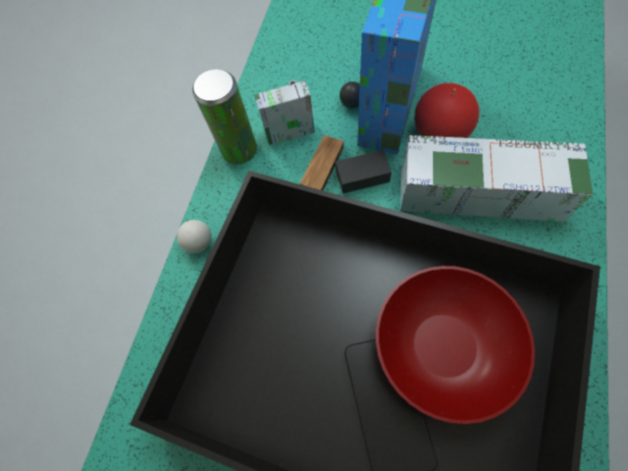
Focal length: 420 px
Could you tell me how far apart the can at 226,115 and the spot at 46,287 really are? about 113.6 centimetres
Could you tell me how far apart the box at 286,112 and the ball at 349,94 really are? about 10.3 centimetres
Could you tell me how far apart the spot at 5,126 and the spot at 366,397 really are? about 176.6 centimetres
Could you tell me how far apart the spot at 448,87 and the spot at 16,187 really are? about 153.5 centimetres
Could you tell me how far apart the spot at 378,450 and the spot at 219,355 really are? about 20.6 centimetres
In this picture, how far from the camera is the can at 226,115? about 50.9 centimetres
